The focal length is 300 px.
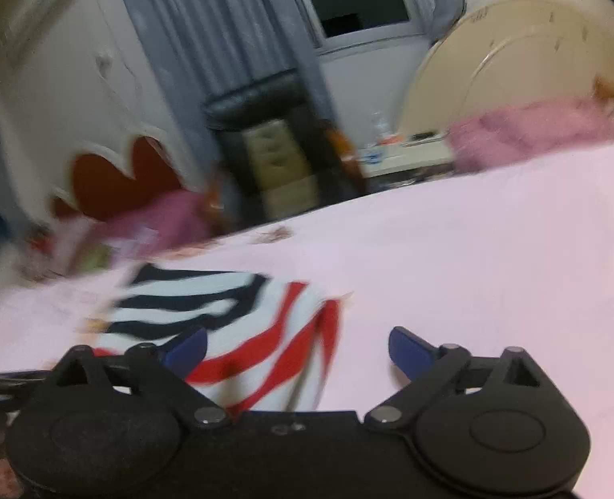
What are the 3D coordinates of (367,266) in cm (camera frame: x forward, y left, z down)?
(24.3, -4.9, 1.4)

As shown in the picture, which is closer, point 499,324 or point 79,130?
point 499,324

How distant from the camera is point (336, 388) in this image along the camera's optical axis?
6.73 inches

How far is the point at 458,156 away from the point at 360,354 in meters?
1.213

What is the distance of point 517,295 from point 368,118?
55.06 inches

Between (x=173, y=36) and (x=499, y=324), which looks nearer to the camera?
(x=499, y=324)

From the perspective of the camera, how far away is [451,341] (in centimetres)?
16.7

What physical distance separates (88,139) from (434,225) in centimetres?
201.5

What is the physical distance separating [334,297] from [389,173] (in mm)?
1098

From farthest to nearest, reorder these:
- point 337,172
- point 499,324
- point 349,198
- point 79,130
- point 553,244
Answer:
point 79,130
point 337,172
point 349,198
point 553,244
point 499,324

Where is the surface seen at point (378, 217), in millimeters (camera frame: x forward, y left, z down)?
(287, -70, -32)

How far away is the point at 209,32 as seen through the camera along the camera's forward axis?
1063 mm

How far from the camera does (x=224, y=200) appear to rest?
3.395ft

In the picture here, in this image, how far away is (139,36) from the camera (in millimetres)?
1037

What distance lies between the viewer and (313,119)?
3.886ft

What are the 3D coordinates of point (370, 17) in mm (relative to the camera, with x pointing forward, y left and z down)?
(1116, -311, -1138)

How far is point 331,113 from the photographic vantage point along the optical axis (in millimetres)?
1226

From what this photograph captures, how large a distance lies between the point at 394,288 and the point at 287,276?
0.307ft

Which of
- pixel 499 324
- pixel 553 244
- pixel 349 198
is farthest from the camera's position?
pixel 349 198

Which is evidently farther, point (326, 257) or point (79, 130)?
point (79, 130)

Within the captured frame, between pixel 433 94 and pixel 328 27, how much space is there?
59.9 cm

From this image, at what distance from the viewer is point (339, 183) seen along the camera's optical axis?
1.129 m

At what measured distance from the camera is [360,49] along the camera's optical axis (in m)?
1.197
